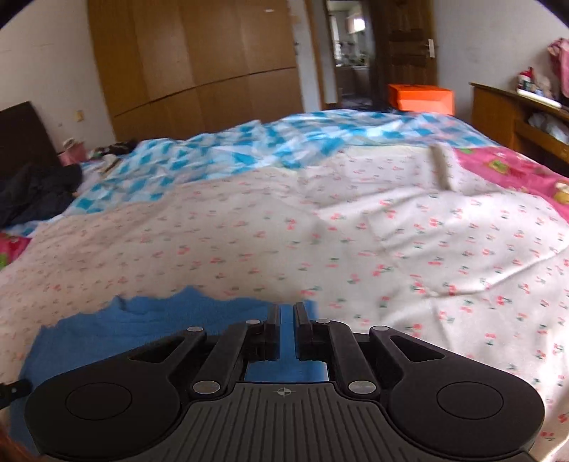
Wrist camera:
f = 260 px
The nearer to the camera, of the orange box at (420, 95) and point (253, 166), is point (253, 166).
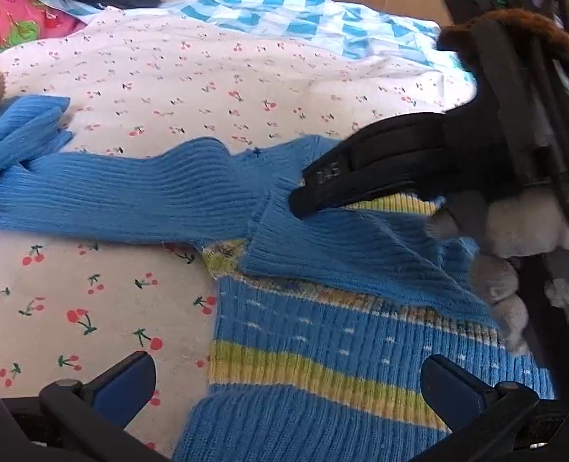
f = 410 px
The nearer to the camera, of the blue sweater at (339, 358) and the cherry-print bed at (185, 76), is the blue sweater.
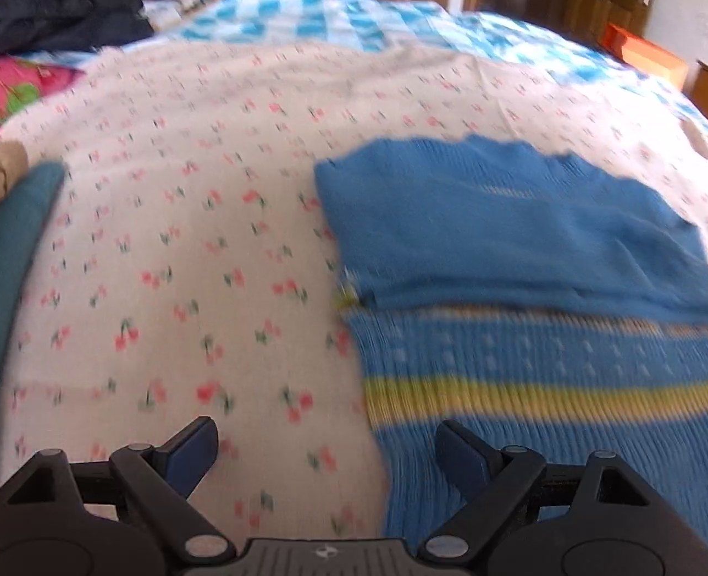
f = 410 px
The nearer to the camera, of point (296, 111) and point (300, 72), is point (296, 111).
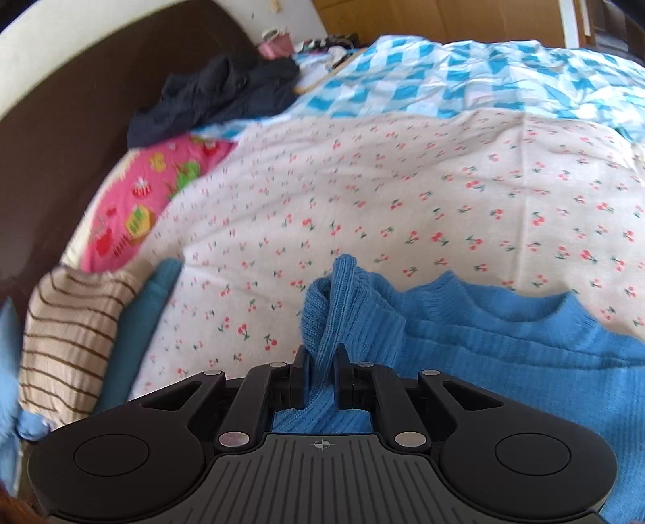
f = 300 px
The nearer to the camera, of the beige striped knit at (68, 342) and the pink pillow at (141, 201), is the beige striped knit.
